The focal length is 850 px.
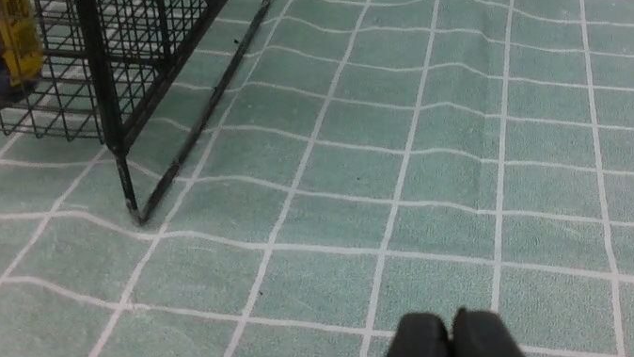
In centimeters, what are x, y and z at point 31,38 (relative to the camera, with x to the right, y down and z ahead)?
(-12.4, -6.2, 39.2)

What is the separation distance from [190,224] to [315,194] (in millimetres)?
57

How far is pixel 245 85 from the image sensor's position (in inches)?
18.75

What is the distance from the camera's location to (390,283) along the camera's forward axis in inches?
13.69

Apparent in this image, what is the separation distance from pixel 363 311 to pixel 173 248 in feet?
0.289

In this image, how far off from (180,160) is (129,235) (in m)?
0.055

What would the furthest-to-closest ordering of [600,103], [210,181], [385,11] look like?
1. [385,11]
2. [600,103]
3. [210,181]

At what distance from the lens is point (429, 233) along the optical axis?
37.2 centimetres

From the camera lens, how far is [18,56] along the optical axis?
0.386 meters

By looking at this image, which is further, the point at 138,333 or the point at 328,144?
the point at 328,144

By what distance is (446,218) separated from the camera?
380 mm

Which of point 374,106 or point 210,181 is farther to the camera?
point 374,106

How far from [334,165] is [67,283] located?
0.131 metres

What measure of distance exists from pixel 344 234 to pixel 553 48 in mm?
212

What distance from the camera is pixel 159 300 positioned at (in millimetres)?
347

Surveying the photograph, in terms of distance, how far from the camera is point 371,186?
1.313 ft

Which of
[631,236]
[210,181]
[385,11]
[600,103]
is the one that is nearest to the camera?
[631,236]

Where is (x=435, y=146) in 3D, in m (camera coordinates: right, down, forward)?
(0.059, -0.016, 0.424)

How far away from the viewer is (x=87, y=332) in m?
0.335

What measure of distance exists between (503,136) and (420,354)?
34.4 cm

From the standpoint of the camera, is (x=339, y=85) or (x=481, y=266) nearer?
(x=481, y=266)

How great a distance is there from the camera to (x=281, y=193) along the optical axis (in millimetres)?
398

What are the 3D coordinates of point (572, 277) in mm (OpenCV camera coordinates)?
(106, 41, 346)
